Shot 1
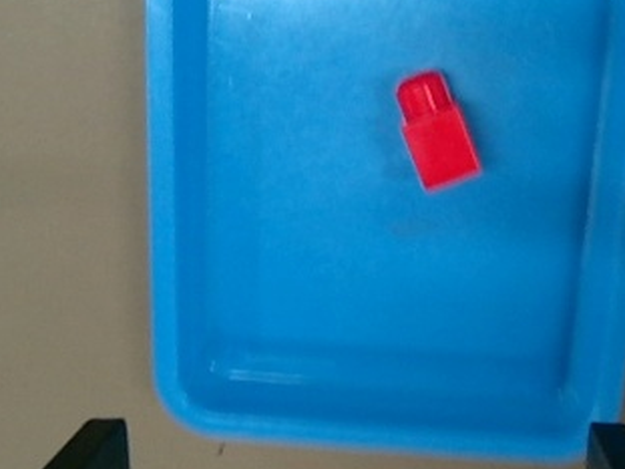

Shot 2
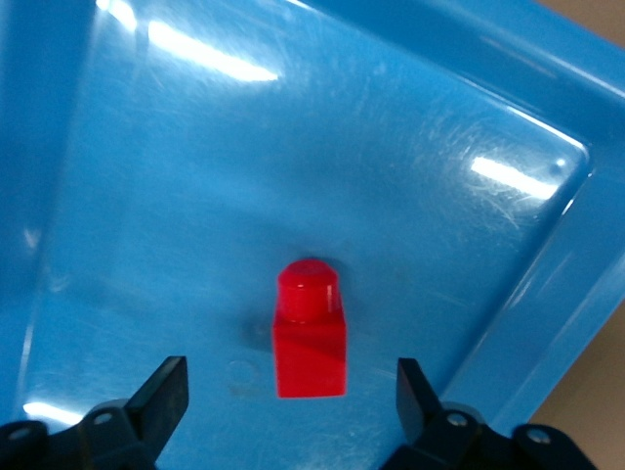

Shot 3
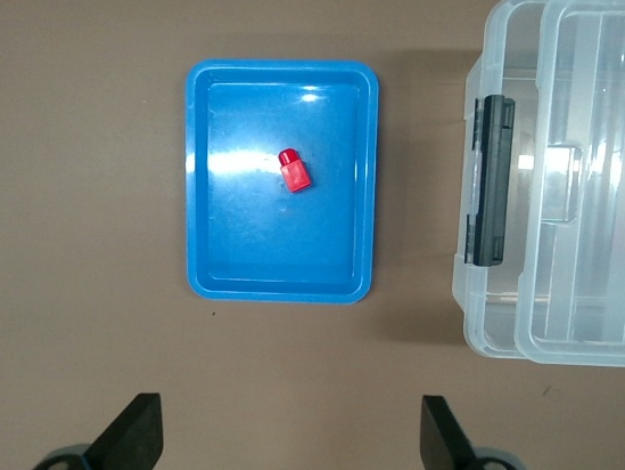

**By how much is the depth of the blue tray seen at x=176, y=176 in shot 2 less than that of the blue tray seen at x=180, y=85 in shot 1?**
24.9cm

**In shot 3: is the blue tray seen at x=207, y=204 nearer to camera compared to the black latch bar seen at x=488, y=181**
no

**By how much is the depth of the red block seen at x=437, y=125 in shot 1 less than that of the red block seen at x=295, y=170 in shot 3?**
22.5cm

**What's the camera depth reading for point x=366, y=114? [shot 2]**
15.7cm

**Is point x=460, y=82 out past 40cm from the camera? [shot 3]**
yes

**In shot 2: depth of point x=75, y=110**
15.2cm

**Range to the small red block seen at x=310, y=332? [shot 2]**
15.2cm

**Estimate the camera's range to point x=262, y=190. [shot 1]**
44.2cm

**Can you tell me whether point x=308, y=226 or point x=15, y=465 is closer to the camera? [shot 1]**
point x=308, y=226

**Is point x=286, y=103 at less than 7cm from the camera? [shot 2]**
no

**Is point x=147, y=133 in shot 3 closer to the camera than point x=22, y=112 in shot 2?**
no

